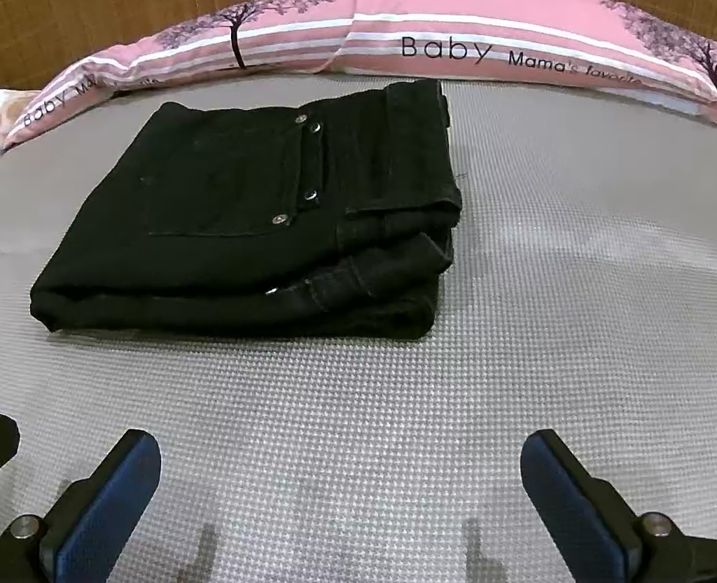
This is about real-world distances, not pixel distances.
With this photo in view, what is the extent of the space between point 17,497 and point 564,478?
0.26m

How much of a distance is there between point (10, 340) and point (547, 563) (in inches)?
13.95

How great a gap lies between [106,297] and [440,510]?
0.20m

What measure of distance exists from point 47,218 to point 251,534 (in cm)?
35.2

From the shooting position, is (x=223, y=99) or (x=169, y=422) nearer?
(x=169, y=422)

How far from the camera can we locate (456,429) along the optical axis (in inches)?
7.37

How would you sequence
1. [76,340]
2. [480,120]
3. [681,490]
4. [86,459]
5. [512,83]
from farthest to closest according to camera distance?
[512,83], [480,120], [76,340], [86,459], [681,490]

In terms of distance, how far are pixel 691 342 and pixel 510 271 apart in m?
0.13

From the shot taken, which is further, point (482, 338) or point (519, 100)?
point (519, 100)

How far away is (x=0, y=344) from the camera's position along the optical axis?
9.28 inches

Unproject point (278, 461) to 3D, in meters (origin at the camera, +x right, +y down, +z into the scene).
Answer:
(-0.036, 0.076, 0.182)

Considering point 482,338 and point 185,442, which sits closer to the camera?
point 185,442

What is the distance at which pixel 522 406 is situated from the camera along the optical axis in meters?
0.19

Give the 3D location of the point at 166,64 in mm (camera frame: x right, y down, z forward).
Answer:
(-234, -286, 447)

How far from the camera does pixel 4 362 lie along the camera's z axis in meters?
0.22

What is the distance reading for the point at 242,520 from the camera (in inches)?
6.46

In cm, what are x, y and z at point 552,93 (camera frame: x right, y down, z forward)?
(21.3, -21.8, 40.5)

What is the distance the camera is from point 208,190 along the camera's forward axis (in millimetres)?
273

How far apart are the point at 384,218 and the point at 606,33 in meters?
0.41

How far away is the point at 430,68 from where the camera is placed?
417 mm

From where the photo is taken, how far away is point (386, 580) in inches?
5.73

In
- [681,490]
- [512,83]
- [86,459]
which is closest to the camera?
[681,490]

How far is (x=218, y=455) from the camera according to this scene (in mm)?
184
